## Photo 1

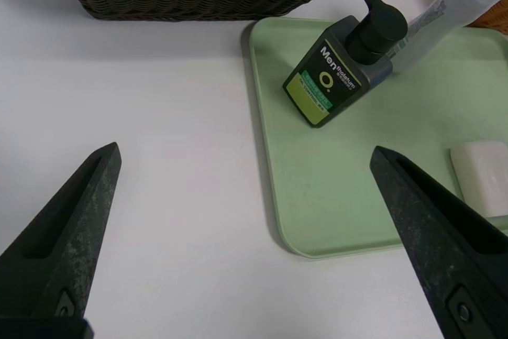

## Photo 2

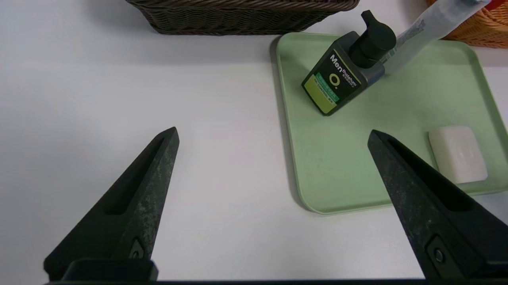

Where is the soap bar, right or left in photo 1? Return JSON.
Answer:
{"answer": "right"}
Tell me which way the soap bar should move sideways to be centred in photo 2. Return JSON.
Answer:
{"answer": "left"}
